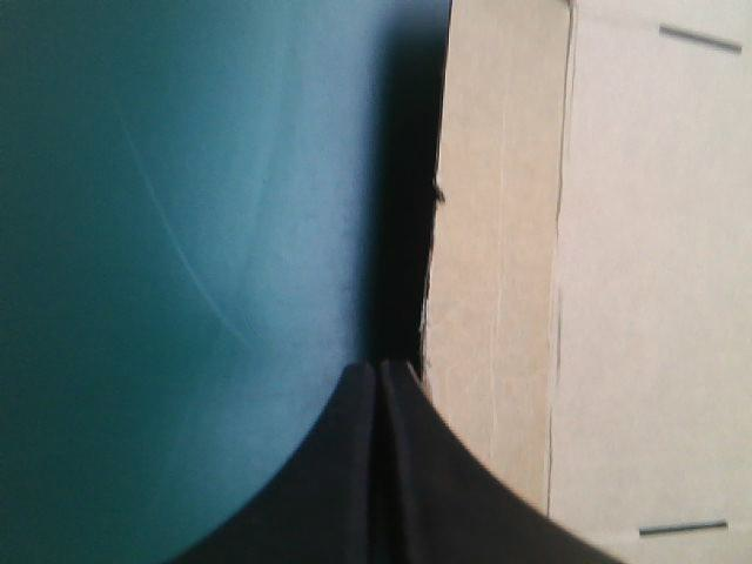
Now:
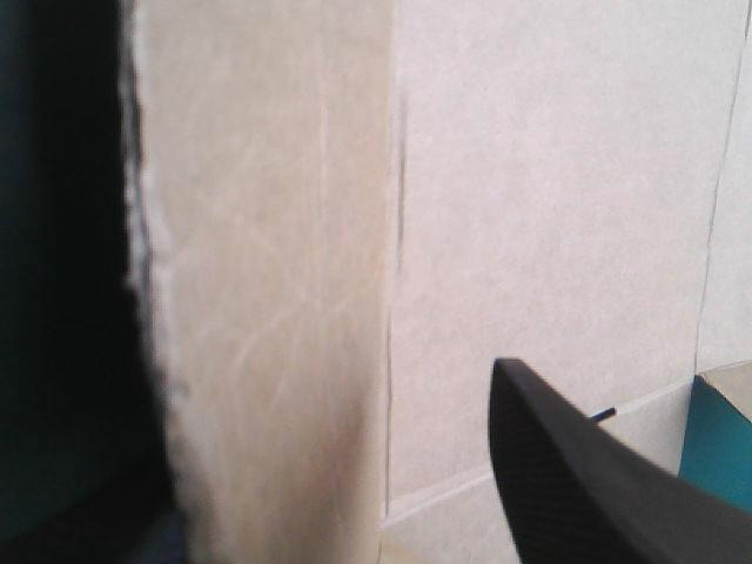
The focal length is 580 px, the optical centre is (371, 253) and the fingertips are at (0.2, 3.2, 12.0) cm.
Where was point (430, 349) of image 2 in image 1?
[577, 438]
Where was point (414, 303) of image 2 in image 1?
[566, 405]
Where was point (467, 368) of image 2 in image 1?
[602, 458]
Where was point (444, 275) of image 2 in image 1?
[586, 393]
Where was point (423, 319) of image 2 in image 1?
[572, 416]
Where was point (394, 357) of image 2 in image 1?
[553, 436]
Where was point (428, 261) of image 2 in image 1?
[575, 382]
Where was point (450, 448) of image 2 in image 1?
[592, 510]
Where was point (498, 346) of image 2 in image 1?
[626, 448]
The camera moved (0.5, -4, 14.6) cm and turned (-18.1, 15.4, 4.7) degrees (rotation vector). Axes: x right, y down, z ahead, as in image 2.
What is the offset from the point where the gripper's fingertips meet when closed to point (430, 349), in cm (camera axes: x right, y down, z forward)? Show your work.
Same point in image 1: (577, 438)
Lens distortion: small
Corrected for the turn = (577, 438) rotated by (18.1, -15.4, -4.7) degrees = (413, 234)
Disparity in y = 234 − 349 = -115 px
Pixels from centre = 234 − 253 = -19 px
Depth = (focal length × move down − pixels from centre × move ahead) ÷ disparity = (580 × (-4) − (-19) × 14.6) ÷ (-115) = (-2320 − (-277.4)) ÷ (-115) = -2042.6 ÷ (-115) = 17.8 cm
Right of the camera = (x − centre x) × depth ÷ focal length = (430 − 371) × 17.8 ÷ 580 = 1.8 cm
Down from the camera = (y − centre y) × depth ÷ focal length = (349 − 253) × 17.8 ÷ 580 = 2.9 cm
Offset = (right, down, depth) − fingertips = (1.8, 2.9, 17.8) − (0.2, 3.2, 12.0) = (1.6, -0.3, 5.8) cm
Between the fingers? no
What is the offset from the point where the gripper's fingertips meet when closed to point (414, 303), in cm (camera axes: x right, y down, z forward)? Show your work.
Same point in image 1: (566, 405)
Lens distortion: small
Corrected for the turn = (566, 405) rotated by (18.1, -15.4, -4.7) degrees = (403, 206)
Disparity in y = 206 − 303 = -97 px
Pixels from centre = 206 − 253 = -47 px
Depth = (focal length × move down − pixels from centre × move ahead) ÷ disparity = (580 × (-4) − (-47) × 14.6) ÷ (-97) = (-2320 − (-686.2)) ÷ (-97) = -1633.8 ÷ (-97) = 16.8 cm
Right of the camera = (x − centre x) × depth ÷ focal length = (414 − 371) × 16.8 ÷ 580 = 1.2 cm
Down from the camera = (y − centre y) × depth ÷ focal length = (303 − 253) × 16.8 ÷ 580 = 1.4 cm
Offset = (right, down, depth) − fingertips = (1.2, 1.4, 16.8) − (0.2, 3.2, 12.0) = (1.0, -1.8, 4.8) cm
Between the fingers? no
